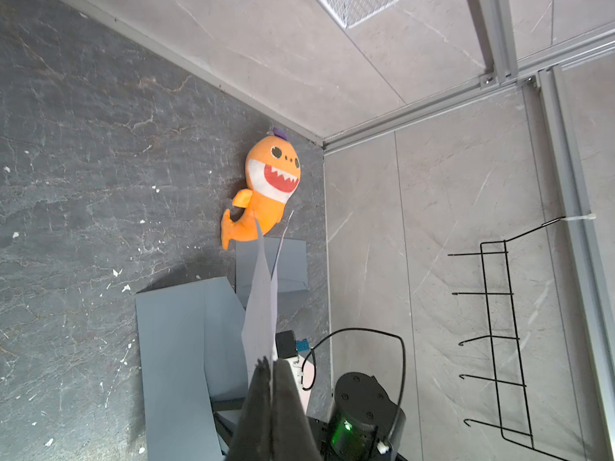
Operator: Which is further off, point column 430, row 112 or point column 54, row 12?
Robot: point column 430, row 112
Operator: Compared with point column 288, row 92, is point column 366, row 397 closer to the camera? (Y/N)
Robot: Y
Operator: Tell me how far into the scene point column 116, row 294 sits, measured from the camera. Use inches.
Robot: 13.4 inches
Operator: Distance from camera to point column 536, row 403: does it exceed 50 inches? (Y/N)
Robot: N
Operator: Distance, point column 536, row 403 to point column 430, row 112? Use inches.
Robot: 23.1 inches
Operator: What is the Euclidean distance between point column 197, row 436 and point column 116, row 294? Use inches.
Robot: 8.0 inches
Operator: Could you check if point column 197, row 436 is closer to the camera than 10 inches? (Y/N)
Robot: N
